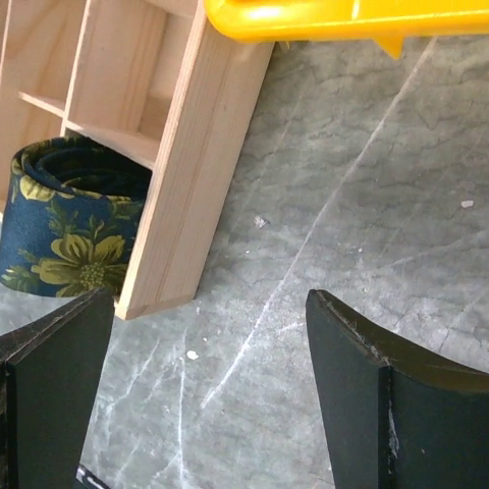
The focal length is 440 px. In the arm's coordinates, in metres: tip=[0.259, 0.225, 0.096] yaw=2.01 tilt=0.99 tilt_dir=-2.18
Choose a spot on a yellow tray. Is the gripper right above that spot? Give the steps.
Yellow tray: at (255, 20)
Where the gripper would land: (321, 272)
Offset right in the image: about 0.005 m (measured in the arm's xy plane; from this camera angle, the point appears left of the landing spot)
Offset up in the image: about 0.097 m
Image right, in the arm's axes = (cos(yaw), sin(yaw)) = (cos(2.01), sin(2.01)) = (-0.425, 0.905)
Image up, in the arm's axes = (-sin(yaw), cos(yaw)) = (-0.905, -0.425)
Move = offset right * image right + offset up * image up = 0.005 * (-0.425, 0.905) + 0.097 * (-0.905, -0.425) = (-0.090, -0.037) m
New position = tip + move = (0.259, 0.225) + (-0.090, -0.037) = (0.169, 0.188) m
Length of the move = sqrt((-0.090)^2 + (-0.037)^2) = 0.097 m
Lined up (within 0.02 m)? 0.097 >= 0.02, so no
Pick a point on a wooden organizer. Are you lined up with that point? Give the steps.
Wooden organizer: at (114, 70)
Where the gripper would land: (321, 272)
Offset right in the image: about -0.114 m
Offset up in the image: about 0.112 m
Image right, in the arm's axes = (cos(yaw), sin(yaw)) = (cos(2.01), sin(2.01)) = (-0.425, 0.905)
Image up, in the arm's axes = (-sin(yaw), cos(yaw)) = (-0.905, -0.425)
Move = offset right * image right + offset up * image up = -0.114 * (-0.425, 0.905) + 0.112 * (-0.905, -0.425) = (-0.053, -0.151) m
New position = tip + move = (0.259, 0.225) + (-0.053, -0.151) = (0.206, 0.074) m
Length of the move = sqrt((-0.053)^2 + (-0.151)^2) = 0.160 m
Lined up (within 0.02 m)? 0.160 >= 0.02, so no
